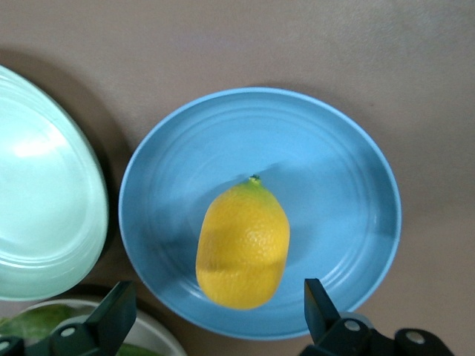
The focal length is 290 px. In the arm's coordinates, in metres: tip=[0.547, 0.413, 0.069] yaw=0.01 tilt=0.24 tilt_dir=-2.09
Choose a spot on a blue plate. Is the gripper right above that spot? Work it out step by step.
Blue plate: pixel (334, 185)
Spot straight below the gripper: (221, 281)
Gap right in the image: about 0.070 m
Gap up in the image: about 0.041 m
Image right, in the arm's axes = (cos(yaw), sin(yaw)) = (cos(0.01), sin(0.01)) = (1.000, 0.010)
Image up, in the arm's axes = (-sin(yaw), cos(yaw)) = (-0.010, 1.000)
Move = gap right * image right + gap up * image up = 0.070 * (1.000, 0.010) + 0.041 * (-0.010, 1.000) = (0.070, 0.042) m
New position = tip + move = (0.547, 0.413) + (0.070, 0.042) = (0.617, 0.455) m
Length of the move = sqrt(0.070^2 + 0.042^2) = 0.082 m
Lined up (within 0.02 m)? 0.082 >= 0.02, so no
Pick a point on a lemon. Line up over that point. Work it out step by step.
Lemon: pixel (243, 245)
Spot straight below the gripper: (221, 281)
Gap right in the image: about 0.012 m
Gap up in the image: about 0.021 m
Image right, in the arm's axes = (cos(yaw), sin(yaw)) = (cos(0.01), sin(0.01)) = (1.000, 0.010)
Image up, in the arm's axes = (-sin(yaw), cos(yaw)) = (-0.010, 1.000)
Move = gap right * image right + gap up * image up = 0.012 * (1.000, 0.010) + 0.021 * (-0.010, 1.000) = (0.012, 0.021) m
New position = tip + move = (0.547, 0.413) + (0.012, 0.021) = (0.559, 0.434) m
Length of the move = sqrt(0.012^2 + 0.021^2) = 0.024 m
Lined up before the move (within 0.02 m)? 0.024 >= 0.02, so no
